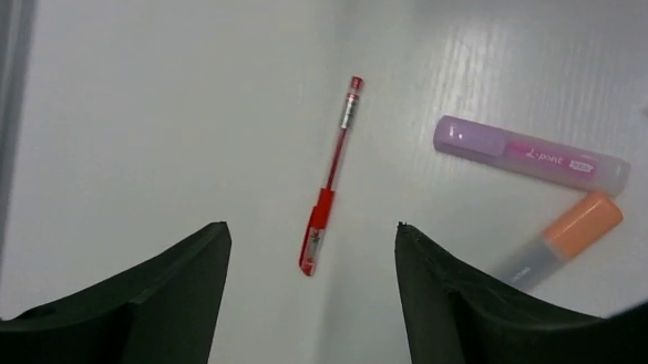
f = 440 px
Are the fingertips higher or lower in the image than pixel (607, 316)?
Higher
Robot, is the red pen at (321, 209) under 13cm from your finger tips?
No
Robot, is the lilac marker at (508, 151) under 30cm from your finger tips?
Yes
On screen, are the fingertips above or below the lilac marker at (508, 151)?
Below
